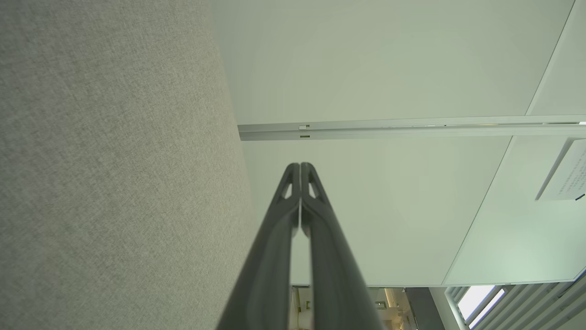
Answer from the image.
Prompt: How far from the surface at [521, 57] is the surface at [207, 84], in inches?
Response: 32.4 inches

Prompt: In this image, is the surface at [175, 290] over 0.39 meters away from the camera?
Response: no

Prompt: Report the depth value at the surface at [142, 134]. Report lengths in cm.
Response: 18.5 centimeters

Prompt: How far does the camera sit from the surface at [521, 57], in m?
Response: 0.585 meters

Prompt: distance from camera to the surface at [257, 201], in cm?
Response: 98.2 centimeters

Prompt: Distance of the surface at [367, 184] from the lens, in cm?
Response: 88.2 centimeters

